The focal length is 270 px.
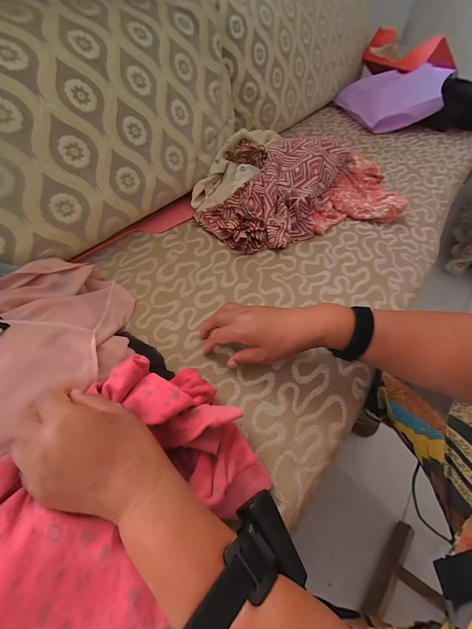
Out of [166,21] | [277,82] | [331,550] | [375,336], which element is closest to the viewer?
[375,336]

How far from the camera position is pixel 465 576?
0.876ft

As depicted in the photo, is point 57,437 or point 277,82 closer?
point 57,437

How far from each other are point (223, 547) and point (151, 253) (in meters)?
0.46

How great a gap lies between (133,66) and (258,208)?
0.32m

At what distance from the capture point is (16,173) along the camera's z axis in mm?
383

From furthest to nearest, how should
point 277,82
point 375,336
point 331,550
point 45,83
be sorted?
point 277,82, point 331,550, point 45,83, point 375,336

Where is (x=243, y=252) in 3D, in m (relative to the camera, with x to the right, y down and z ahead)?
(0.014, -0.122, 0.525)

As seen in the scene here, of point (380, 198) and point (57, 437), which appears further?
point (380, 198)

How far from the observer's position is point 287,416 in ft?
1.15

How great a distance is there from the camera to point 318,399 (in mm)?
369

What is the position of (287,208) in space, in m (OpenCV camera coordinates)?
(0.102, -0.212, 0.537)

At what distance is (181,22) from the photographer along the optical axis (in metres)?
0.51

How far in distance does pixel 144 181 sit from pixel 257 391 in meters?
0.43

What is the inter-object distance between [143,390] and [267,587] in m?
0.19

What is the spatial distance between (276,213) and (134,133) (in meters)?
0.30

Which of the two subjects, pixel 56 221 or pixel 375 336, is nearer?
pixel 375 336

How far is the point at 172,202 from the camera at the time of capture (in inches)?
22.53

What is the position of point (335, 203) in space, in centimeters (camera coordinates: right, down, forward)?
(22.2, -24.7, 60.0)

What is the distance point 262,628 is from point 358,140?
1.00m

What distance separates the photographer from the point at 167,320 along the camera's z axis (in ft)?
1.42

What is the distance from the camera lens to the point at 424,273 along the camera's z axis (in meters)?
0.53

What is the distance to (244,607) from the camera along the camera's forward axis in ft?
0.57
